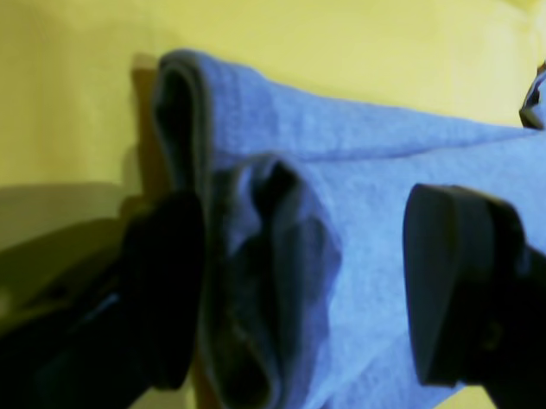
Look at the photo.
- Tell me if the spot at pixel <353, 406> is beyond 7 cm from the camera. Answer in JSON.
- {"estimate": true}
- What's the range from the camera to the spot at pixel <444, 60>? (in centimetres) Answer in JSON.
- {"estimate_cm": 29.5}
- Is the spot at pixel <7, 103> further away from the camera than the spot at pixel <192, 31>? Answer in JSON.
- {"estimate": false}
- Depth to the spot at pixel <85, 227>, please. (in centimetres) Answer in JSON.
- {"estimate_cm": 13.4}
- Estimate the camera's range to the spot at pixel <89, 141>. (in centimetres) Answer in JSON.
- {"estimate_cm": 13.8}
